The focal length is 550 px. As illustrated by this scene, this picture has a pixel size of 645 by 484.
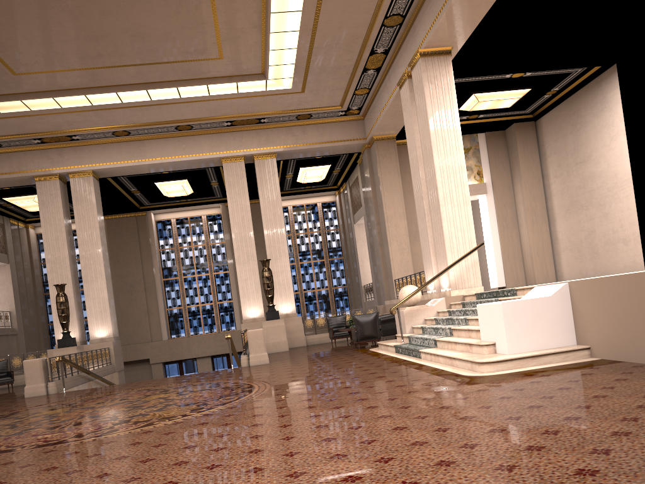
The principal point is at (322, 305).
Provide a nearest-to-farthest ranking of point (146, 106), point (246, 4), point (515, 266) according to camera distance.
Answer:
point (246, 4) → point (146, 106) → point (515, 266)

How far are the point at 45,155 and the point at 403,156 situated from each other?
1136 centimetres

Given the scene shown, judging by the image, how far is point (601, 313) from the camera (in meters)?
6.51

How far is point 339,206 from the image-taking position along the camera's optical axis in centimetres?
2509

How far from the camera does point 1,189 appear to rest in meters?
18.6

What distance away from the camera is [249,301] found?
17.9m

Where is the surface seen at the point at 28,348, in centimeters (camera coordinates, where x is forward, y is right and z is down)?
(2232, -1182, 171)

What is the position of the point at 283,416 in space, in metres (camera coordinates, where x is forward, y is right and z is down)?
(5.60, -0.39, 1.12)

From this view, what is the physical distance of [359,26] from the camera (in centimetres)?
1261

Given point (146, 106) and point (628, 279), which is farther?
point (146, 106)

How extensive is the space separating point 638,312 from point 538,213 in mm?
13371

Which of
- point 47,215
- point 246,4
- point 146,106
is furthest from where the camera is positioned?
point 47,215

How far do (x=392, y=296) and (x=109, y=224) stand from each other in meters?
13.3

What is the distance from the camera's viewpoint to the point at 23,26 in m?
11.1

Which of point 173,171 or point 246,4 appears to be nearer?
point 246,4

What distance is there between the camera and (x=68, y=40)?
11.8m

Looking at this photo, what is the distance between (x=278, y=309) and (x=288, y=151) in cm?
516

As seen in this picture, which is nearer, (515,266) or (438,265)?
(438,265)

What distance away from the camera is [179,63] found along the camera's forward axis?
13505 millimetres

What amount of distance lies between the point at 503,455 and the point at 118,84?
557 inches

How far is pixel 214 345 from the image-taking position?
24.0 m

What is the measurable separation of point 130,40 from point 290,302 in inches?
346

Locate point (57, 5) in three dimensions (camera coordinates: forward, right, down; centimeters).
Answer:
(1057, -505, -571)
